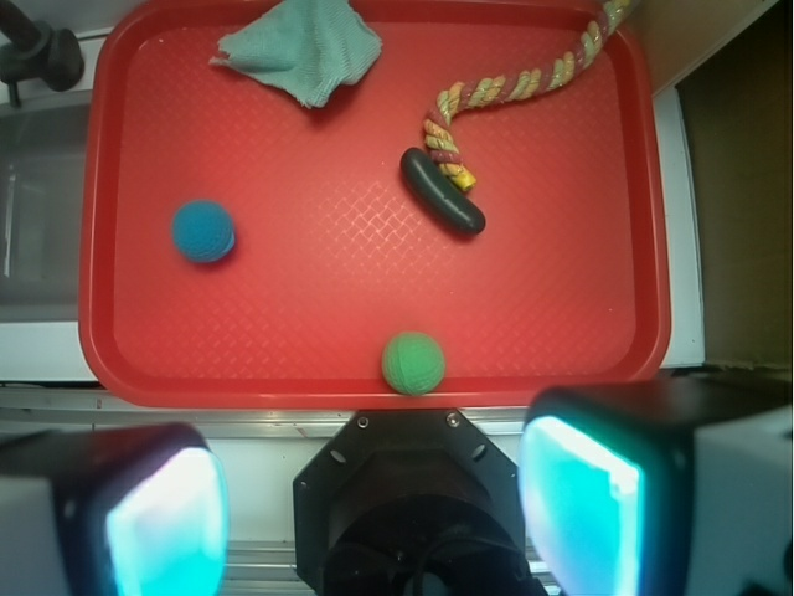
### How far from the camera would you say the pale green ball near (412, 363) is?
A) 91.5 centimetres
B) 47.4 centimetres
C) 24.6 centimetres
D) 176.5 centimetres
C

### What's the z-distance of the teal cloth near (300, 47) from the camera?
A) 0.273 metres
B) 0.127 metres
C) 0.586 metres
A

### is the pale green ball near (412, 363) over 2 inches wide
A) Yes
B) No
B

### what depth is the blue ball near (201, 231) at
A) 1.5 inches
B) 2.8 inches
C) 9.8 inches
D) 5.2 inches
C

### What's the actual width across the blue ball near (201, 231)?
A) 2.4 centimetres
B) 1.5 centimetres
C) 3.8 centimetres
C

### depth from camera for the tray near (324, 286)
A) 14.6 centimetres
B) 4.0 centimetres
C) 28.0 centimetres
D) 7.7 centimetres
C

